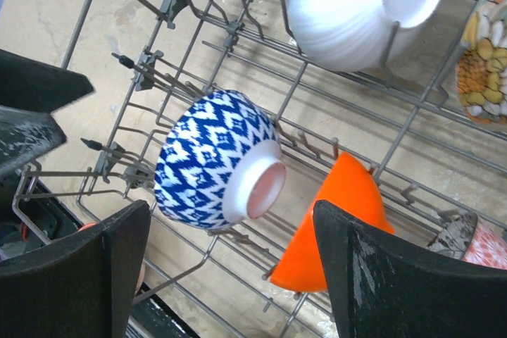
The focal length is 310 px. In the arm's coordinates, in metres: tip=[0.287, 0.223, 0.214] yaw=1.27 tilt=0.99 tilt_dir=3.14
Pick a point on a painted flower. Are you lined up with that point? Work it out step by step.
Painted flower: at (493, 63)
Spot straight below the gripper: (283, 197)
Gap right in the picture ≈ 0.130 m
Gap up in the picture ≈ 0.081 m
Picture right, in the arm's axes = (cos(yaw), sin(yaw)) = (cos(1.27), sin(1.27)) = (0.296, 0.955)
Picture up, in the arm's axes = (-sin(yaw), cos(yaw)) = (-0.955, 0.296)
Move = gap right × picture right + gap up × picture up = 0.130 × (0.296, 0.955) + 0.081 × (-0.955, 0.296) = (-0.039, 0.148) m
Target = tip + move = (0.287, 0.223) + (-0.039, 0.148) = (0.248, 0.371) m
Length of the move = √((-0.039)² + 0.148²) = 0.153 m
Lined up (within 0.02 m)? 0.153 ≥ 0.02, so no
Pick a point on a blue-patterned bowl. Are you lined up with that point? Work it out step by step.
Blue-patterned bowl: at (221, 172)
Spot straight below the gripper: (283, 197)
Gap right in the picture ≈ -0.027 m
Gap up in the picture ≈ 0.018 m
Picture right, in the arm's axes = (cos(yaw), sin(yaw)) = (cos(1.27), sin(1.27)) = (0.296, 0.955)
Picture up, in the arm's axes = (-sin(yaw), cos(yaw)) = (-0.955, 0.296)
Move = gap right × picture right + gap up × picture up = -0.027 × (0.296, 0.955) + 0.018 × (-0.955, 0.296) = (-0.025, -0.020) m
Target = tip + move = (0.287, 0.223) + (-0.025, -0.020) = (0.262, 0.203) m
Length of the move = √((-0.025)² + (-0.020)²) = 0.032 m
Lined up (within 0.02 m)? 0.032 ≥ 0.02, so no
